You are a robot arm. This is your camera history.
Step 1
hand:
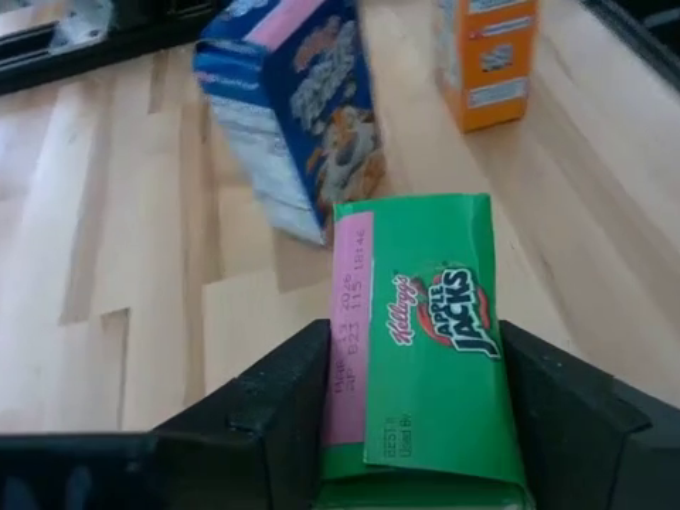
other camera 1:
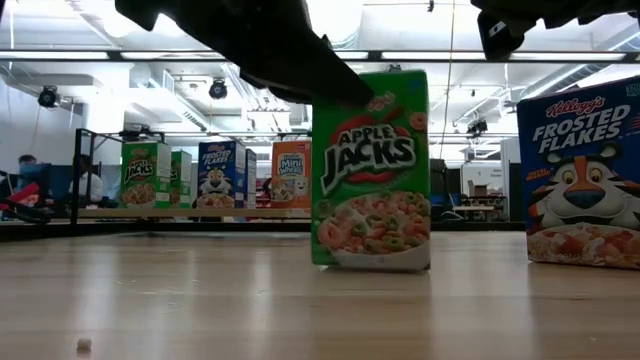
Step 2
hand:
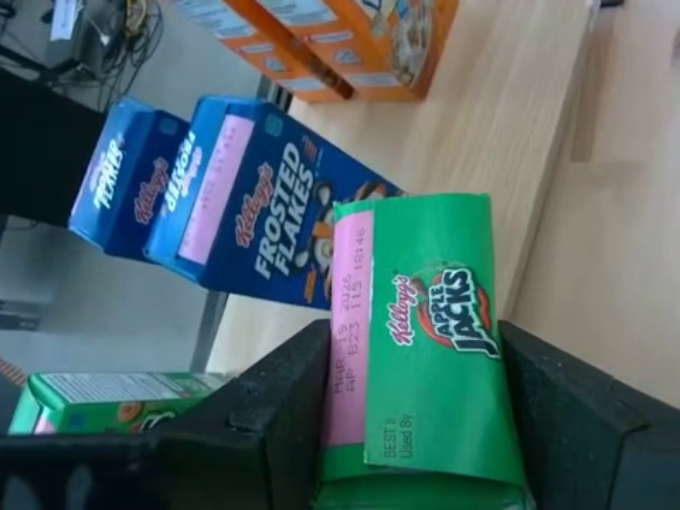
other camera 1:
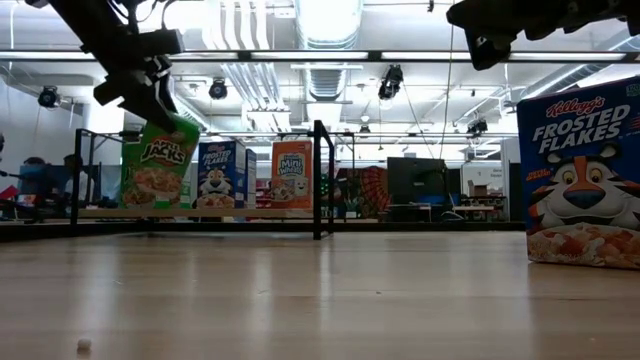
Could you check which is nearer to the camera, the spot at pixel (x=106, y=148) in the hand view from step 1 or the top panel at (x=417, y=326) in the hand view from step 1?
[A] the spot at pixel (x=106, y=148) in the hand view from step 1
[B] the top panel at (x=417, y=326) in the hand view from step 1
[B] the top panel at (x=417, y=326) in the hand view from step 1
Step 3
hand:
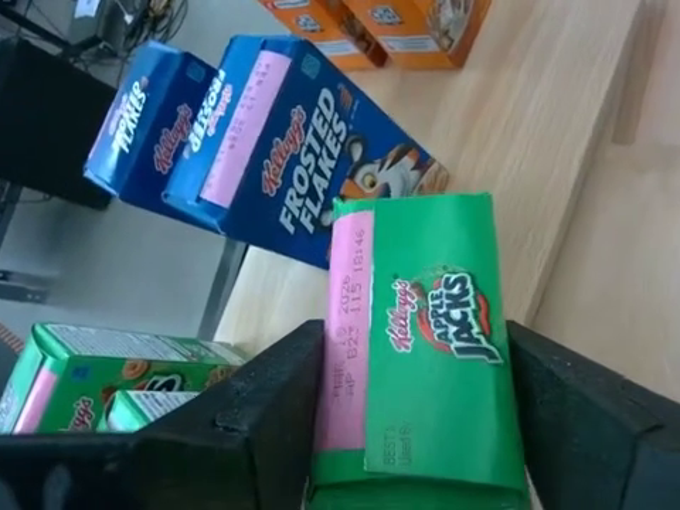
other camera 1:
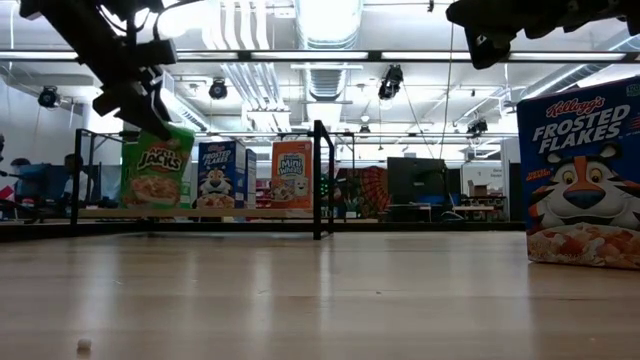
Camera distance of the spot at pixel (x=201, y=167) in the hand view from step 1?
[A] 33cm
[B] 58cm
[A] 33cm
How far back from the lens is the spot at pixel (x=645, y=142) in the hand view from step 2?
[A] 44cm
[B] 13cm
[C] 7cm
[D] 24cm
[D] 24cm
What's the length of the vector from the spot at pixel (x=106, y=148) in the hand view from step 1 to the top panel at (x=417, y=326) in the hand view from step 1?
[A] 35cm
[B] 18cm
[A] 35cm
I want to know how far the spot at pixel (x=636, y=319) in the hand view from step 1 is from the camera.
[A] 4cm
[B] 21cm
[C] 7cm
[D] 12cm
[B] 21cm
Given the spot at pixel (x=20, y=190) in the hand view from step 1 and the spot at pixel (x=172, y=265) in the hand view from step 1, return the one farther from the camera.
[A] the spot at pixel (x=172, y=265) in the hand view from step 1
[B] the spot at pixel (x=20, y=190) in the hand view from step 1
[B] the spot at pixel (x=20, y=190) in the hand view from step 1
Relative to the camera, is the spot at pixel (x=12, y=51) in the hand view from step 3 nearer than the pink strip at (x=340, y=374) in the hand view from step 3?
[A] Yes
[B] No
[B] No
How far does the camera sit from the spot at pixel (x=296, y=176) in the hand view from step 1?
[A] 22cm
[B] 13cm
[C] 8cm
[A] 22cm
